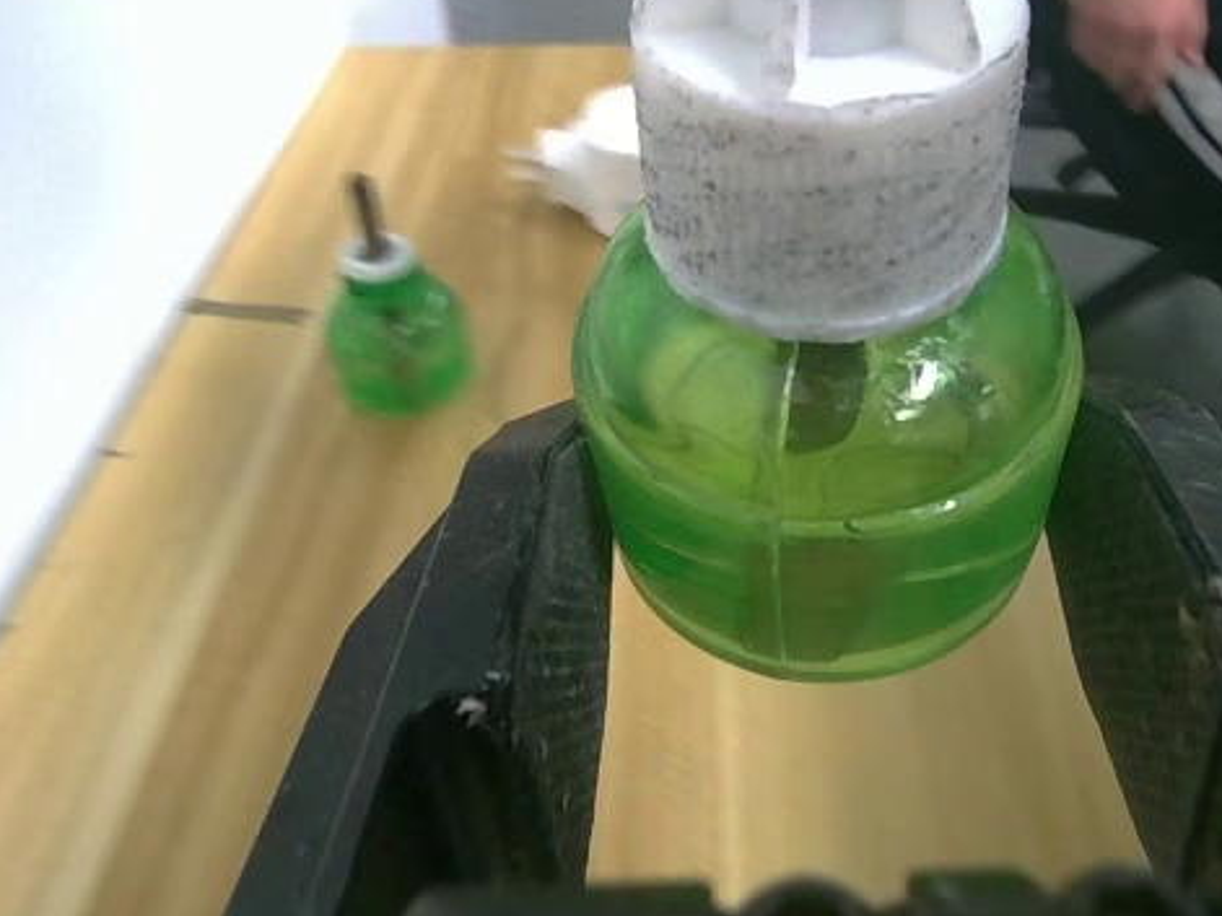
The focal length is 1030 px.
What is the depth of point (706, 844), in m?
0.241
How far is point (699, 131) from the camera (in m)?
0.061
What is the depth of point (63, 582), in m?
0.288
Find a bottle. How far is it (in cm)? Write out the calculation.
Position in the image: (403, 359)
Edge pixels: (338, 295), (455, 295)
Span in pixels = 455 − 338 = 117 px
Real span ≈ 3.5 cm
Depth = focal length × real span / span in pixels = 1030 × 3.5 / 117 = 30.8 cm
